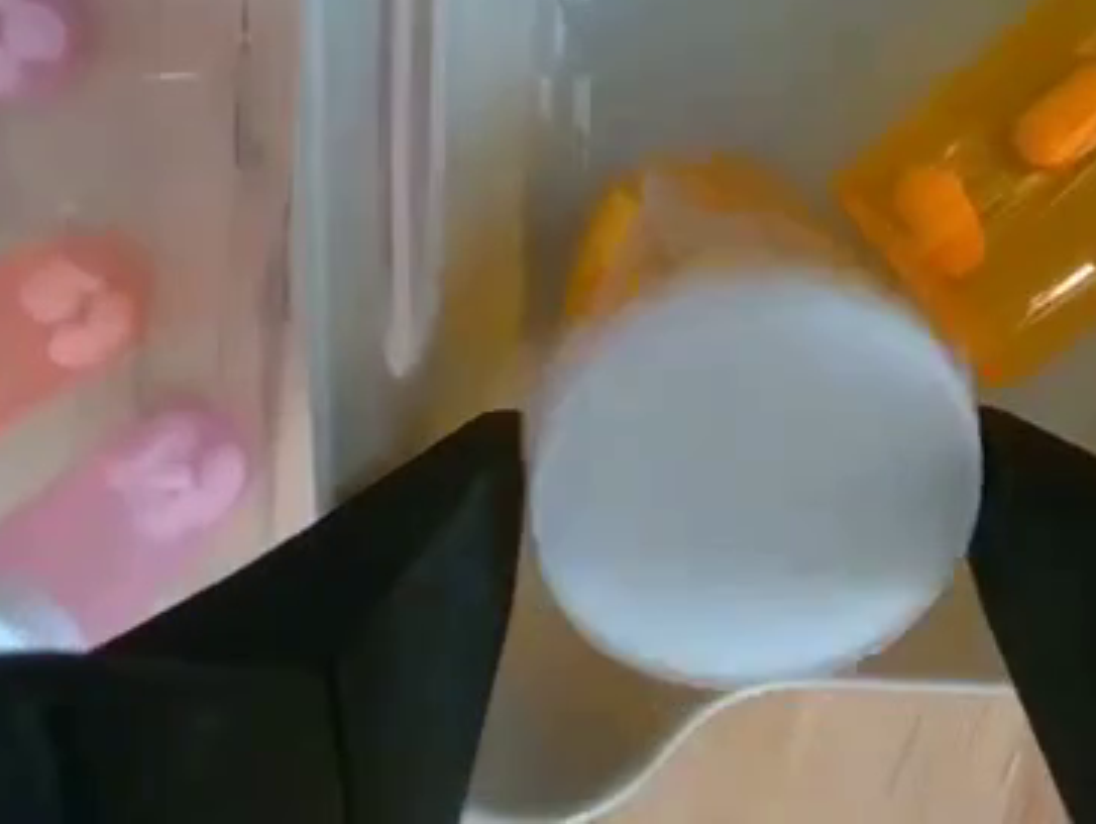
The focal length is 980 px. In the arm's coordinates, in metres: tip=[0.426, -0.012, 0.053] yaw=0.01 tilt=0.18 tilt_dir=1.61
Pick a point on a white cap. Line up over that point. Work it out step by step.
White cap: at (755, 474)
Where the gripper would land: (755, 449)
Error right in the image: about -0.002 m
Error up in the image: about 0.005 m, ignoring height (the point only appears below the landing spot because of the viewpoint)
Image right, in the arm's axes = (cos(yaw), sin(yaw)) = (cos(0.01), sin(0.01)) = (1.000, 0.010)
Image up, in the arm's axes = (-sin(yaw), cos(yaw)) = (-0.010, 1.000)
Move = error right * image right + error up * image up = -0.002 * (1.000, 0.010) + 0.005 * (-0.010, 1.000) = (-0.002, 0.005) m
New position = tip + move = (0.426, -0.012) + (-0.002, 0.005) = (0.424, -0.007) m
Length of the move = sqrt((-0.002)^2 + 0.005^2) = 0.005 m
Lined up already (within 0.02 m)? 0.005 < 0.02, so yes
